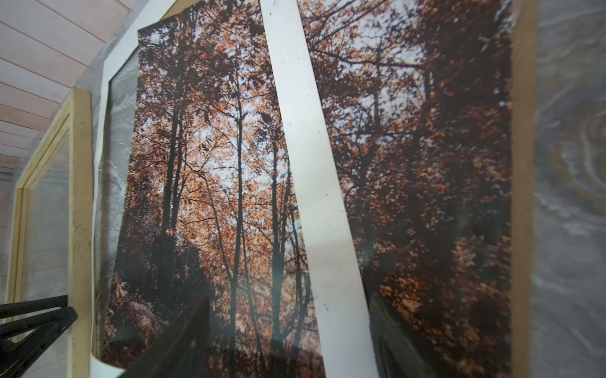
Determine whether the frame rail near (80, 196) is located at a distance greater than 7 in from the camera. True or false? True.
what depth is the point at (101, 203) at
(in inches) 10.6
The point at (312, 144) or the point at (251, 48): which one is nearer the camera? point at (312, 144)
